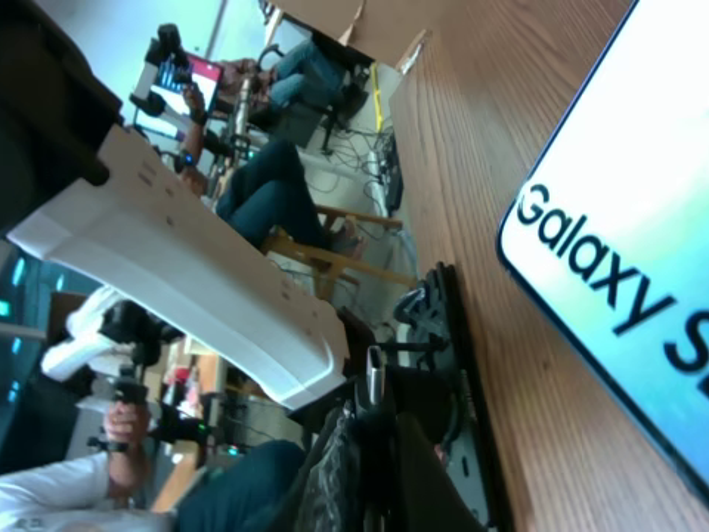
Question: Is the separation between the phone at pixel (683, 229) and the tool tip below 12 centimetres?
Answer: yep

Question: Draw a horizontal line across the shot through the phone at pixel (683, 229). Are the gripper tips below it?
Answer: yep

